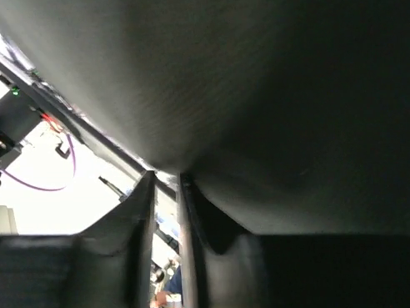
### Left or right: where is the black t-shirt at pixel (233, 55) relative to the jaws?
right

